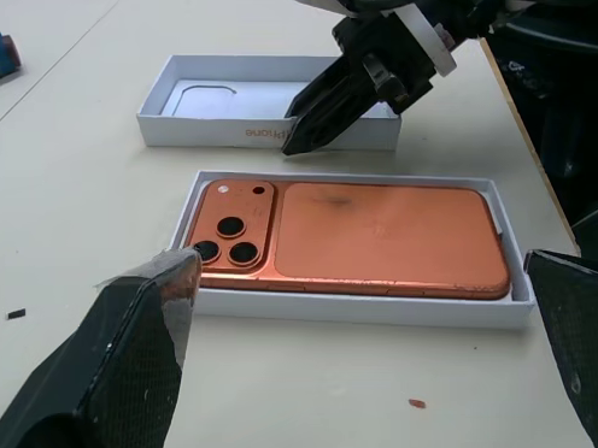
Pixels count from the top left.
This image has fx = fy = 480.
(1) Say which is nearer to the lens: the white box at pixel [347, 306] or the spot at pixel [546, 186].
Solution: the white box at pixel [347, 306]
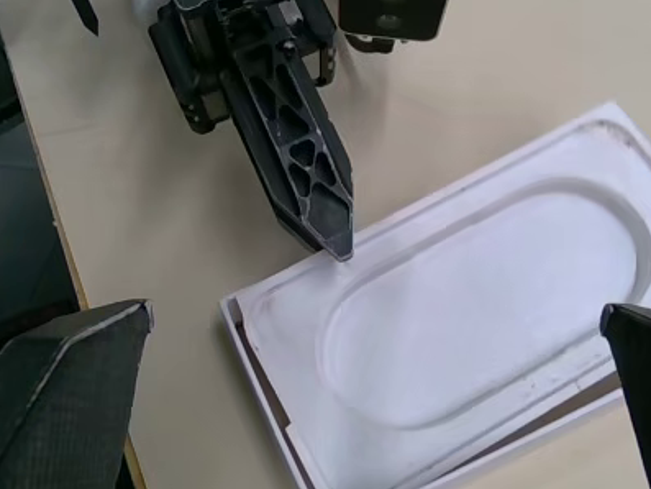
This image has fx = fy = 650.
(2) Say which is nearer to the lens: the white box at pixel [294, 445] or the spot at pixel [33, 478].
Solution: the spot at pixel [33, 478]
